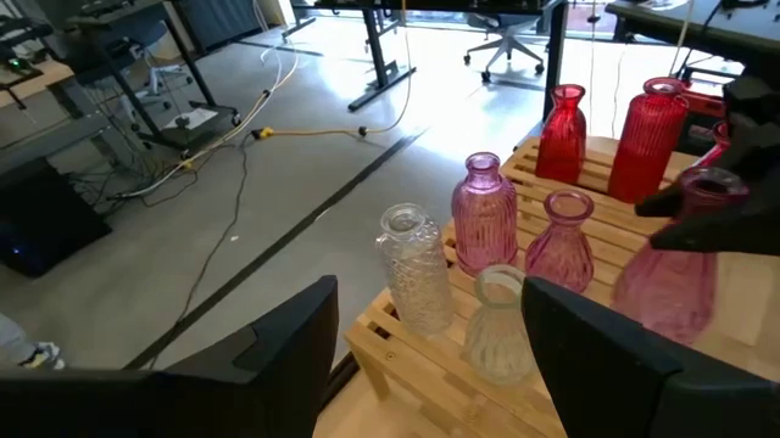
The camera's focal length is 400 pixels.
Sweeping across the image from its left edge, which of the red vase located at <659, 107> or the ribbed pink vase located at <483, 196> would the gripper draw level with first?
The ribbed pink vase
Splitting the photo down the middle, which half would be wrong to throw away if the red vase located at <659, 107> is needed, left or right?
Right
